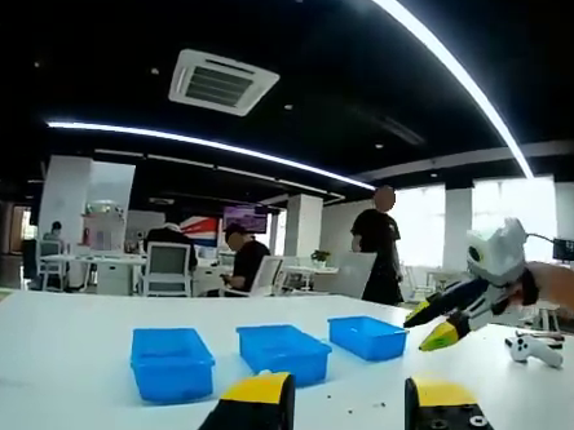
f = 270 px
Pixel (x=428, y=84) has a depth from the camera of 221.7 cm.
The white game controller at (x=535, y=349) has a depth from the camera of 33.4 cm.
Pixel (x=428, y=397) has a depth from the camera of 7.0 cm.
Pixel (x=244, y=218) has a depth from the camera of 337.9 cm.
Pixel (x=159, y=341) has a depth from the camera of 43.0 cm.
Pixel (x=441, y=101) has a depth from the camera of 241.3 cm.
